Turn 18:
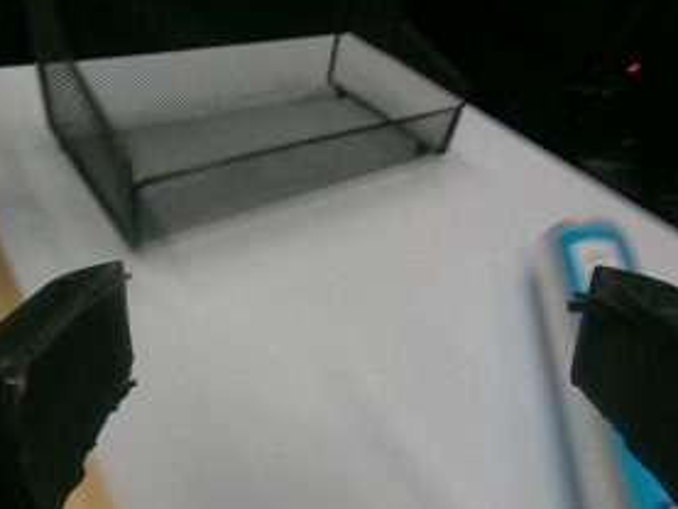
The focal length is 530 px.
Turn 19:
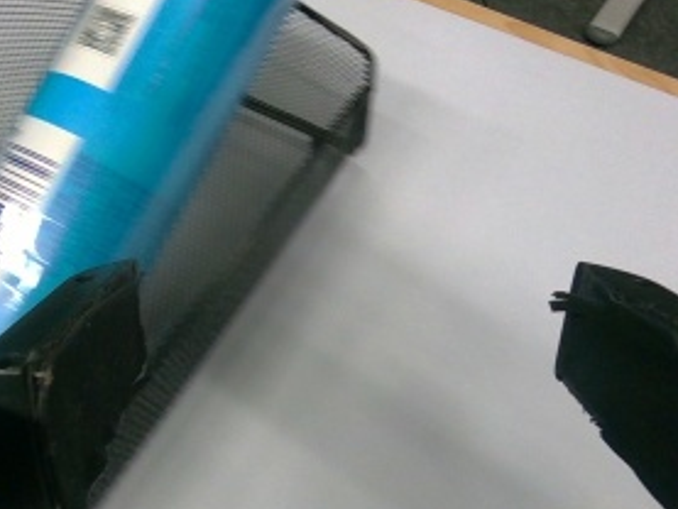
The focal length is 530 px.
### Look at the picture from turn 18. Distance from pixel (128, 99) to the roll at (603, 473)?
About 444 millimetres.

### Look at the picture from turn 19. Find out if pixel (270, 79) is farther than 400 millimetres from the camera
No.

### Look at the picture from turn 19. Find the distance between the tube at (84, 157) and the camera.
About 142 millimetres.

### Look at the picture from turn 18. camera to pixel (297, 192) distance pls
About 421 millimetres.

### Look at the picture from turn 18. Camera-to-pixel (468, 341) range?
About 346 millimetres.

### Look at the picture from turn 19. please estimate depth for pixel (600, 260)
About 272 millimetres.

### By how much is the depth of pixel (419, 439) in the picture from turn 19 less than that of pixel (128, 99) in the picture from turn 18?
235 millimetres.

